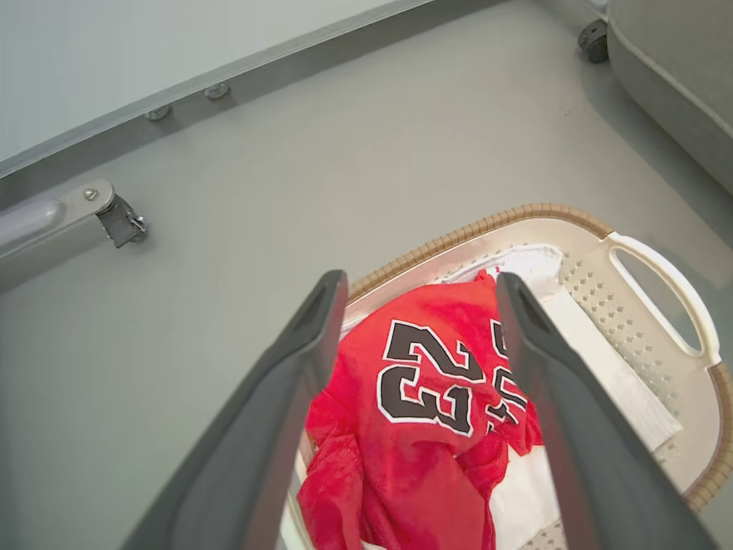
**Which is more close to camera, the spot at [368, 277] or the red jersey located at [418, 428]?**
red jersey located at [418, 428]

**Which of the spot at [561, 255] and the spot at [692, 312] is at the greater distance from the camera?**
spot at [561, 255]

**Looking at this photo, what's the depth of the basket located at [724, 413]? In m, please. Round it.**
0.22

**In this image, which is closer: the spot at [425, 419] or the spot at [514, 98]?**
spot at [425, 419]

**Find the distance between the red jersey located at [418, 428] and the spot at [561, 255]. In m, please. Round it.**
0.20

**what is distance of the spot at [147, 85] to the camera
In m, please. Round it.**
0.49

**does the spot at [518, 92] exceed 0.22 m in distance from the camera
(Y/N)**
Y.

**Could you tell me how far apart the spot at [425, 419] and the basket located at [724, 413] really are? In m, please. Round it.**
0.20

